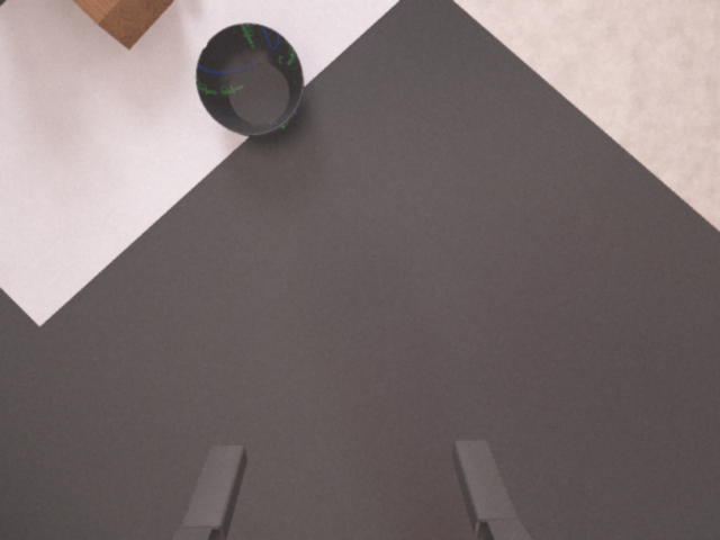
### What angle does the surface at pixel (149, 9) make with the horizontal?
90 degrees

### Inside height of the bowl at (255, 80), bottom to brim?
3.5 cm

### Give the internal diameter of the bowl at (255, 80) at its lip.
8.9 cm

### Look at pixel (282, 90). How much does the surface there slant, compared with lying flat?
2 degrees

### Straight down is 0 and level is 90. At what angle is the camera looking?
6 degrees

